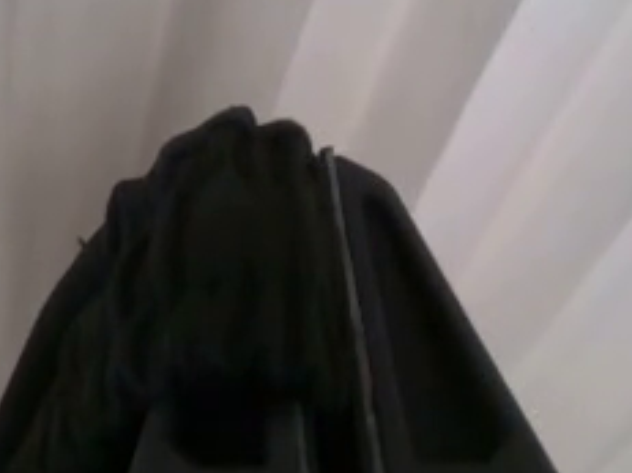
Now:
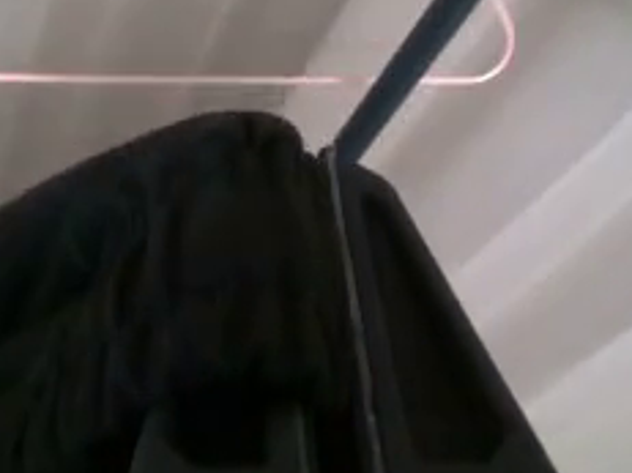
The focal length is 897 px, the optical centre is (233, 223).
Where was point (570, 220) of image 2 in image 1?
[332, 107]
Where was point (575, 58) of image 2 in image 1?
out of view
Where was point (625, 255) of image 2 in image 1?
[397, 128]
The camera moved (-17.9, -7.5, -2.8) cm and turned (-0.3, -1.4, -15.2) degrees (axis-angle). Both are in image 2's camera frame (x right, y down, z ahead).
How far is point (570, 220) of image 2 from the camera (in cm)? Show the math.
In image 1: (332, 107)
Lens distortion: small
With the camera's turn undone = (332, 107) rotated by (0.3, 1.4, 15.2) degrees = (382, 135)
Parallax in x = 382 - 570 = -188 px
Pixels from centre = 382 - 233 = 149 px
Depth = (focal length * move right - pixels from centre * move ahead) / parallax = (897 * (-17.9) - 149 * (-2.8)) / (-188) = (-16056.3 - (-417.2)) / (-188) = -15639.1 / (-188) = 83.2 cm
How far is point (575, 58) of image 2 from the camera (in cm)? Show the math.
In image 1: out of view, so can't triangulate
Estimated depth: about 72.6 cm
